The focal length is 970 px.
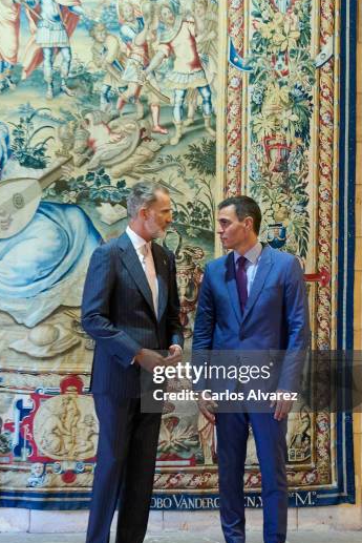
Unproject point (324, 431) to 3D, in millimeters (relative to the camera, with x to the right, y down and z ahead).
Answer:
(825, 915, 5529)

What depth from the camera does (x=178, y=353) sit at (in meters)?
4.37

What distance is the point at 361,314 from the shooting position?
561 centimetres

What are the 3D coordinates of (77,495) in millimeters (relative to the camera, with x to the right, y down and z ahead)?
(-566, 1218, 5264)

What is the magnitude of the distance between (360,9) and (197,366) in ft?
8.14

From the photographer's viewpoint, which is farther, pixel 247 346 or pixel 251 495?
pixel 251 495

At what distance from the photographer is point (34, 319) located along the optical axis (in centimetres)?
526

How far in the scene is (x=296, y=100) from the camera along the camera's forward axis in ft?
18.3

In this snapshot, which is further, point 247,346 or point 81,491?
point 81,491

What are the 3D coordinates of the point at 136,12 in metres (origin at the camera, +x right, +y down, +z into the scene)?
(-0.25, -1.45, 5.40)

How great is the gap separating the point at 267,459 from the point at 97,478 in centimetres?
77

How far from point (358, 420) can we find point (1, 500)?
2065 millimetres

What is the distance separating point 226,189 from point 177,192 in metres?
0.28

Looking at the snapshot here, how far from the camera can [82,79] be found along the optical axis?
17.5 feet

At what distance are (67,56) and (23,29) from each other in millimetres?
274

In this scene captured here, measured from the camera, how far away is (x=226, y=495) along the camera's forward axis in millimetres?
4413

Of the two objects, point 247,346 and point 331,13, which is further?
point 331,13

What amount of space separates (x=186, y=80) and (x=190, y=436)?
6.57 feet

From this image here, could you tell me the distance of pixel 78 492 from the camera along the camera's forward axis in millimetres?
5264

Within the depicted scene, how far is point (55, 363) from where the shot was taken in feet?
17.3

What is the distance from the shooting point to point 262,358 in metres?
4.40
